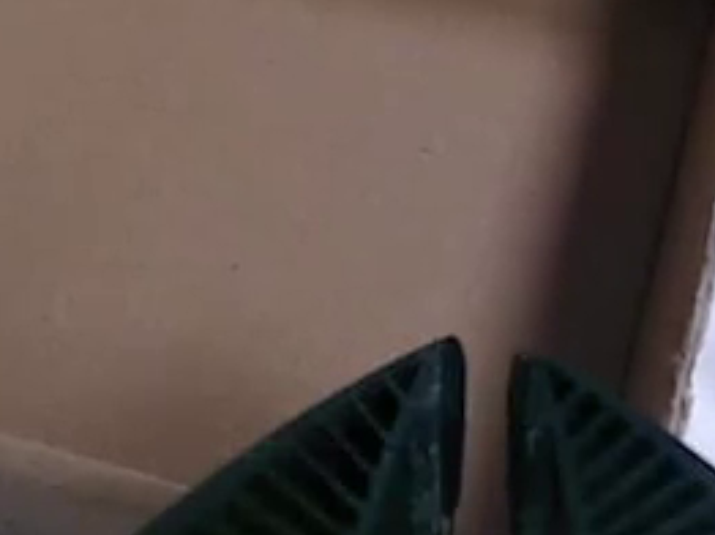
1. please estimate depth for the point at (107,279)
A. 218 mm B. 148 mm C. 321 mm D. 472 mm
A
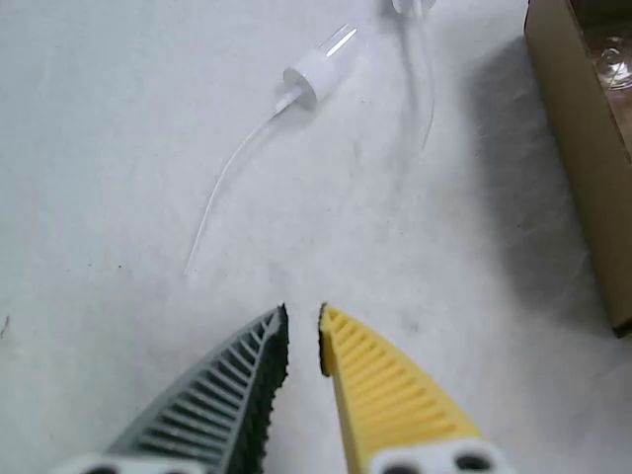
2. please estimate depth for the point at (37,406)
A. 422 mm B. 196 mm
B
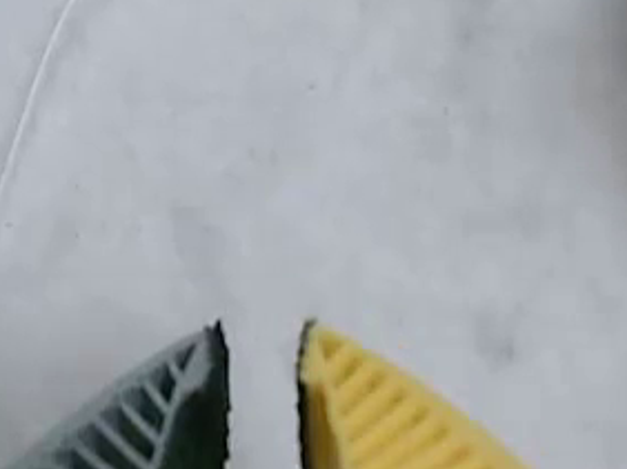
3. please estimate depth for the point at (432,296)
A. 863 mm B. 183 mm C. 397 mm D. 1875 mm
B
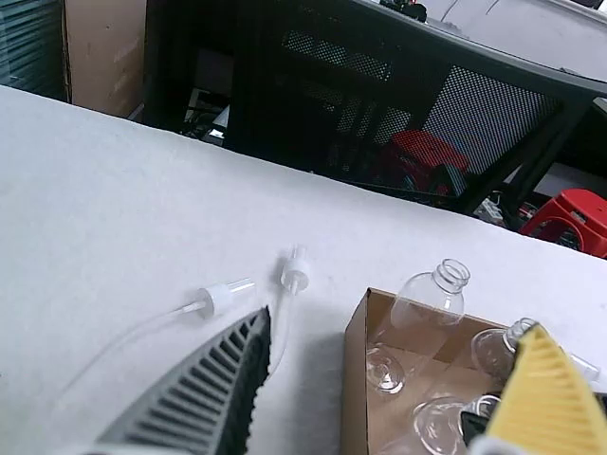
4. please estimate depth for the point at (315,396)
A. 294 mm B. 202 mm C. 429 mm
A
